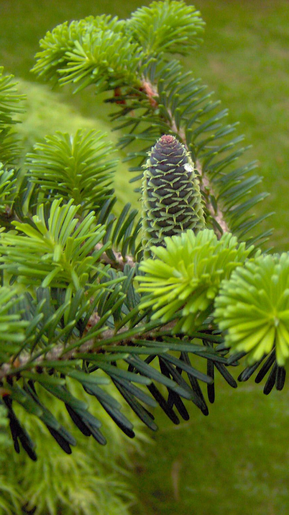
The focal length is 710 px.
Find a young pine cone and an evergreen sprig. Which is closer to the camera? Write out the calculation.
Young pine cone: pixel (170, 193), depth ~ 35.0 cm
Evergreen sprig: pixel (189, 275), depth ~ 28.9 cm
Depths: 28.9 < 35.0
Closer to the camera: evergreen sprig
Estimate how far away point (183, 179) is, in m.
0.352
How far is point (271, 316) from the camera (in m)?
0.273
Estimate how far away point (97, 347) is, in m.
0.319
